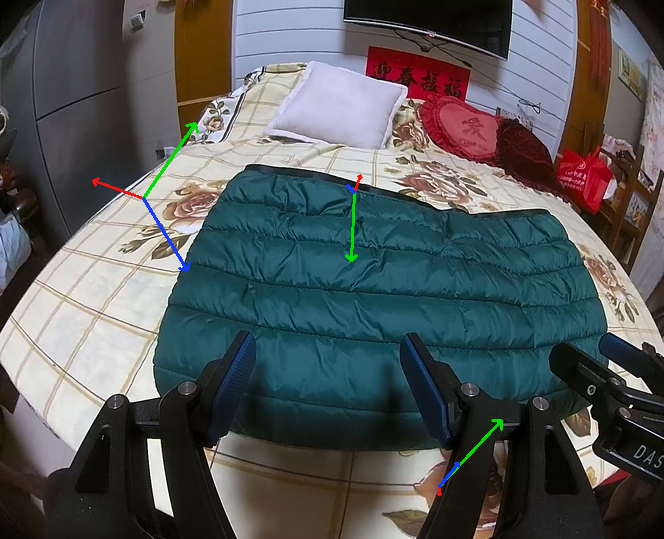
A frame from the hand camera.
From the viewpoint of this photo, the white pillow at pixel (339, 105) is 746 millimetres away.
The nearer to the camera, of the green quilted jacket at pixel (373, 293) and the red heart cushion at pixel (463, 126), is the green quilted jacket.
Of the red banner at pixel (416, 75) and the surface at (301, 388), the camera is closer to the surface at (301, 388).
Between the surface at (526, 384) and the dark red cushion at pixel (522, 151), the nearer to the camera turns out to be the surface at (526, 384).
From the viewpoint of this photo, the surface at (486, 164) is 949 millimetres away.
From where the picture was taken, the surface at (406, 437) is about 142 millimetres away.
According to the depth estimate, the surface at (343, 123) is 751 millimetres from the camera.
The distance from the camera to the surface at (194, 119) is 1082 millimetres.
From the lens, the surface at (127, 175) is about 1102 millimetres away.
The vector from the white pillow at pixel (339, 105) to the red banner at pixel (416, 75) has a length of 537 millimetres.
